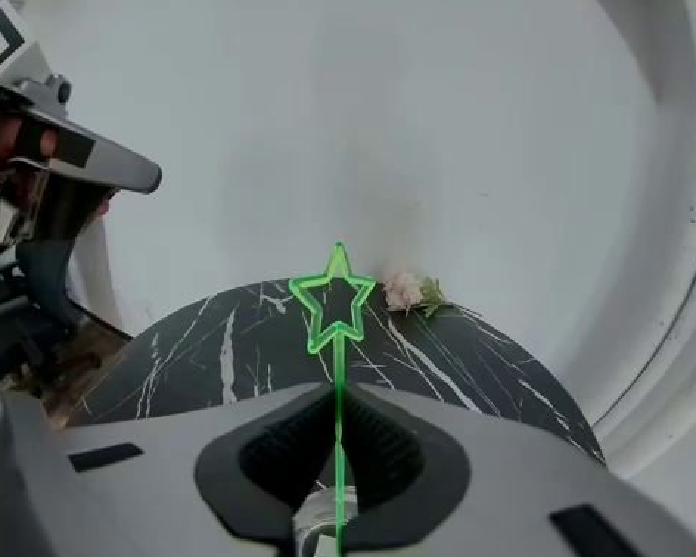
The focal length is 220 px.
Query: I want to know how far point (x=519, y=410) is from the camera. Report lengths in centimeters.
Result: About 29.7 cm from the camera.
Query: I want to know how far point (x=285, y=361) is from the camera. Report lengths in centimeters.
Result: About 35.0 cm from the camera.
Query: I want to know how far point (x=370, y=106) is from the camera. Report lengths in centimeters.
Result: About 45.9 cm from the camera.
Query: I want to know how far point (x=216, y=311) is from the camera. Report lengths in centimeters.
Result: About 42.8 cm from the camera.
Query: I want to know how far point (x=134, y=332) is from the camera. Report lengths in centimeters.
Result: About 97.4 cm from the camera.
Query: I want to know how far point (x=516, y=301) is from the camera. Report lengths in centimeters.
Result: About 62.0 cm from the camera.
